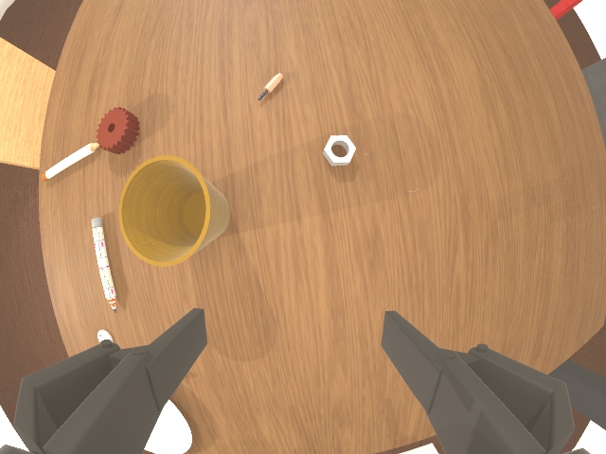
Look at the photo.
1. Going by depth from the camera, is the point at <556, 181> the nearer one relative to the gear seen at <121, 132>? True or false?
False
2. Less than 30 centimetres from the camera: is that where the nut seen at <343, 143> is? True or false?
True
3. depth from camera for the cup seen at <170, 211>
20.6 centimetres
